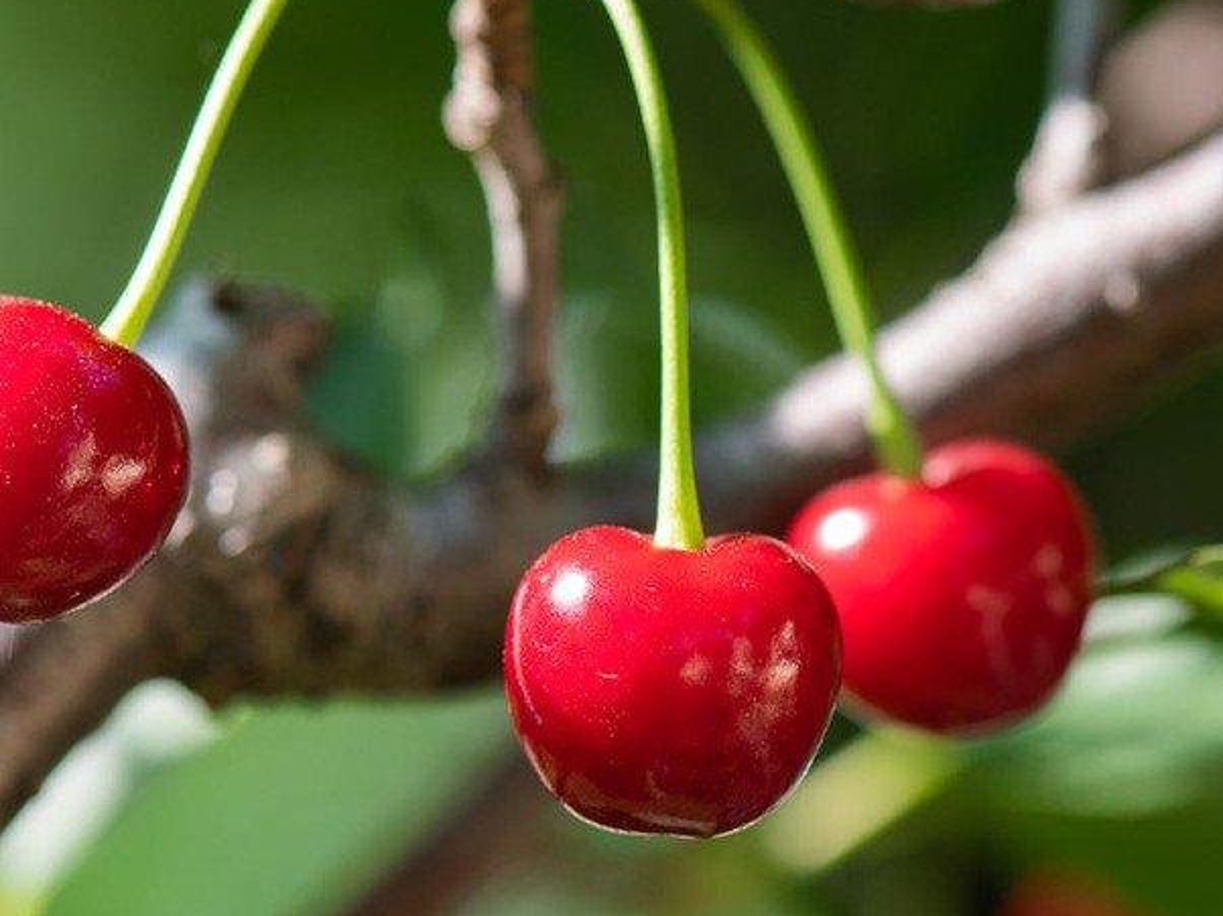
the red cherry near <671, 677> range from camera (millimeters) = 246
3D dist the red cherry near <671, 677> to the cherry stem near <665, 226> (millimeters) = 31
pixel <1120, 352> depth from viewpoint (millimeters) = 317
distance from camera to the cherry stem near <665, 226> (millimeters) = 262
the glossy red fruit near <17, 458> camera distance (millimeters) = 243
